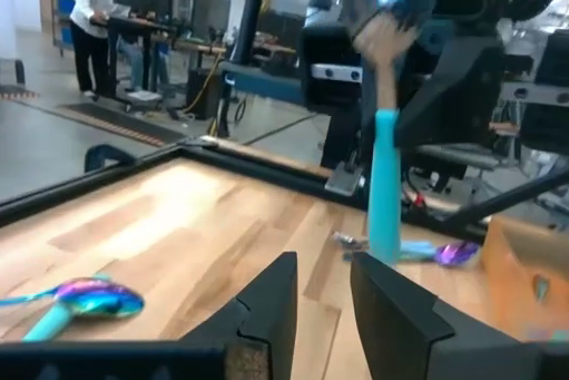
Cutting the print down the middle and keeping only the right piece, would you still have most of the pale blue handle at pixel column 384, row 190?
yes

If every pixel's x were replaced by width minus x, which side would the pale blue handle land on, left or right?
left

